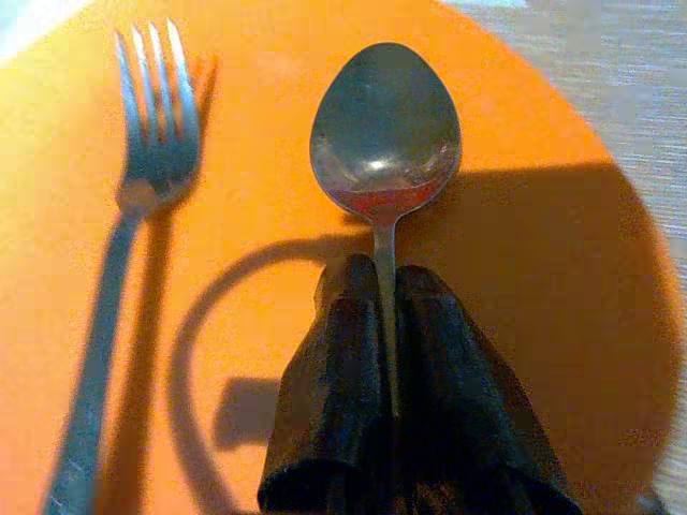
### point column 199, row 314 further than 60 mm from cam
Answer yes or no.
yes

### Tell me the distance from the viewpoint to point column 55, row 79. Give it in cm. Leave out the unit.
14.3

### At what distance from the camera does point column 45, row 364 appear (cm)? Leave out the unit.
10.3

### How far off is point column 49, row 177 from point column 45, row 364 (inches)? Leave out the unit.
2.3

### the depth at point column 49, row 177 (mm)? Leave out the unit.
129

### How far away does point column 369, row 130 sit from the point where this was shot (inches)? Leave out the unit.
4.6

